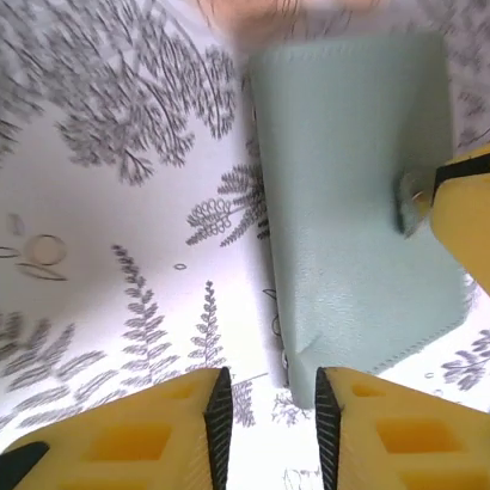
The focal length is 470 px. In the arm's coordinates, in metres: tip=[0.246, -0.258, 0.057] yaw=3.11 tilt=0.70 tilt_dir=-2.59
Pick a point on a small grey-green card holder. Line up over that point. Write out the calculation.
Small grey-green card holder: at (353, 111)
Going straight down, the gripper lands at: (185, 332)
Offset right in the image ~ 0.042 m
Offset up in the image ~ 0.060 m
Image right, in the arm's axes = (cos(yaw), sin(yaw)) = (cos(3.11), sin(3.11)) = (-1.000, 0.032)
Image up, in the arm's axes = (-sin(yaw), cos(yaw)) = (-0.032, -1.000)
Move = offset right * image right + offset up * image up = 0.042 * (-1.000, 0.032) + 0.060 * (-0.032, -1.000) = (-0.044, -0.059) m
New position = tip + move = (0.246, -0.258) + (-0.044, -0.059) = (0.202, -0.317) m
Distance to move = sqrt((-0.044)**2 + (-0.059)**2) = 0.074 m
Lined up to begin with (within 0.02 m)? 0.074 >= 0.02, so no
